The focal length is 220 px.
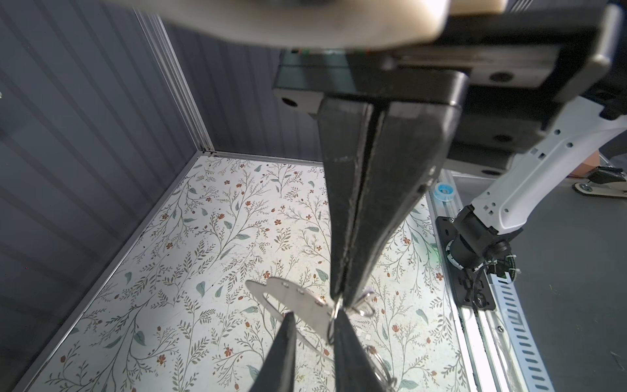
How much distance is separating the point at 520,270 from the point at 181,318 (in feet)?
2.290

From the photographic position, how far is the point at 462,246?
438mm

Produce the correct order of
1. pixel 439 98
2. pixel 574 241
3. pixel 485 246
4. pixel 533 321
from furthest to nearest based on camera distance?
pixel 574 241 > pixel 533 321 > pixel 485 246 > pixel 439 98

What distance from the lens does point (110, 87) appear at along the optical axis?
1.561ft

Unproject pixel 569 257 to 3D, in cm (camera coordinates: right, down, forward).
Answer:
(56.4, 12.9, 48.3)

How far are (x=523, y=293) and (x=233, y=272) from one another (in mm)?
594

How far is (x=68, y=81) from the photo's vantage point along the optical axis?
404 mm

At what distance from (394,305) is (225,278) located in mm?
347

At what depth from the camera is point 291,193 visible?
24.27 inches

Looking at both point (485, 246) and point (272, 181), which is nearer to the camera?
point (485, 246)

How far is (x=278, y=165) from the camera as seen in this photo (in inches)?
27.25

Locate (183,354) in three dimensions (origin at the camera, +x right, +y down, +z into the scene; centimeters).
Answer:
(-22.6, 26.0, 38.2)

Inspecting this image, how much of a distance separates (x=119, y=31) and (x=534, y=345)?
1.004 meters

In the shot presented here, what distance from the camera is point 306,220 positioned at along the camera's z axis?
0.560m

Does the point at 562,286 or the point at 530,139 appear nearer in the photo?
the point at 530,139

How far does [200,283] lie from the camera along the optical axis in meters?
0.461

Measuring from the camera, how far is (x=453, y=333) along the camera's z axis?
1.297ft
